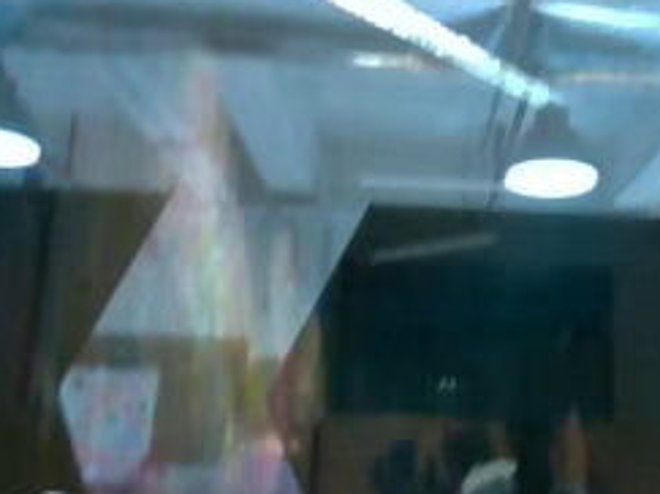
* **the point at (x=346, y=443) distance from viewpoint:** 0.933 metres
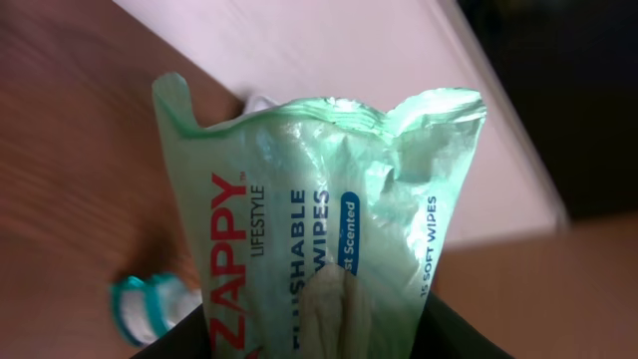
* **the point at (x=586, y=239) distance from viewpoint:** 0.818 metres
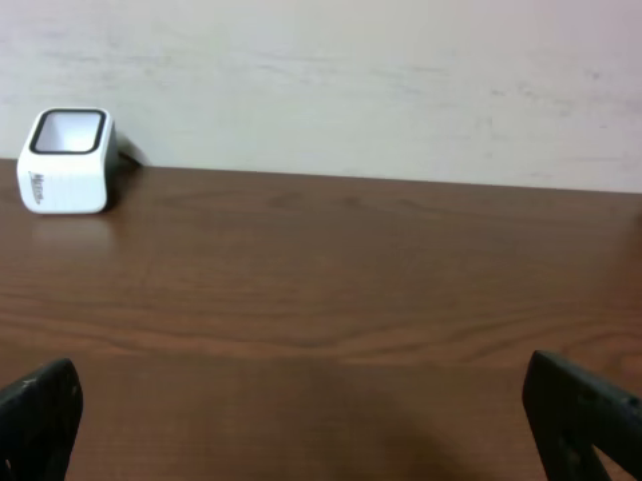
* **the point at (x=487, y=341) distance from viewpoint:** 0.352 metres
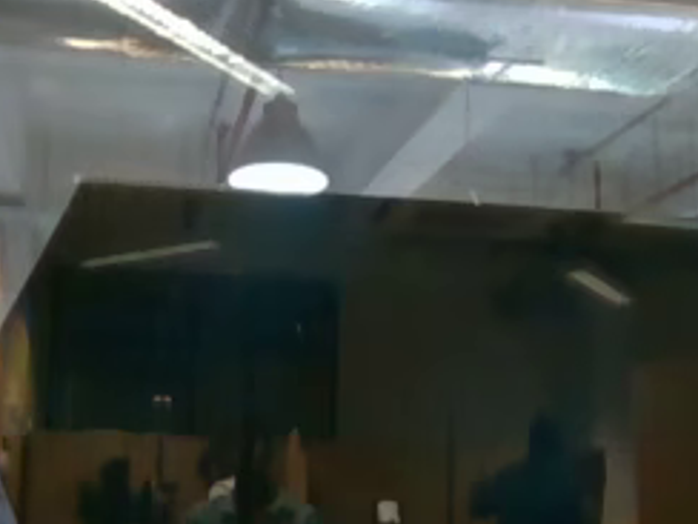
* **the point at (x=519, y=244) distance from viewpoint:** 1.009 metres
